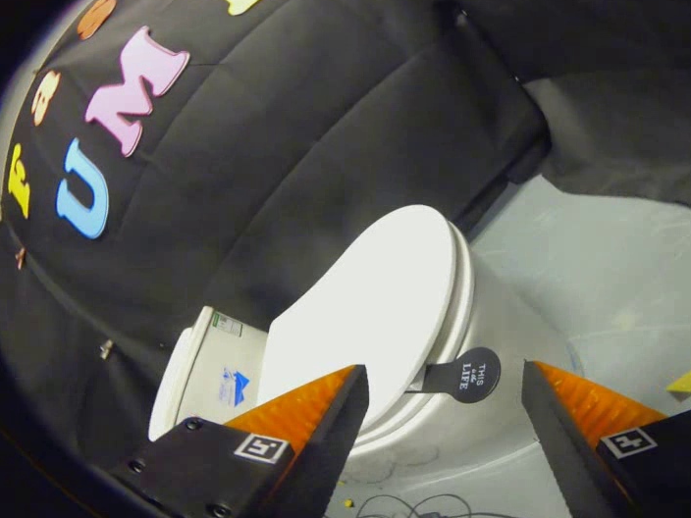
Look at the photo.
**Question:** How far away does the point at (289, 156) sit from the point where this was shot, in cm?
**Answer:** 84.3 cm.

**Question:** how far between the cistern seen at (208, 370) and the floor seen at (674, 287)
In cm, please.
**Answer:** 96.4 cm.

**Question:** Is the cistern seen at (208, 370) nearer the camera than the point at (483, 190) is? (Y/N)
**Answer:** Y.

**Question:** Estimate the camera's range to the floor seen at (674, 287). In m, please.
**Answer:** 0.386 m.

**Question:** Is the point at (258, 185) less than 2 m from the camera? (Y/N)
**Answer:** Y.

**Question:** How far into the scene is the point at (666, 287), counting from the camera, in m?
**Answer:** 0.405 m.

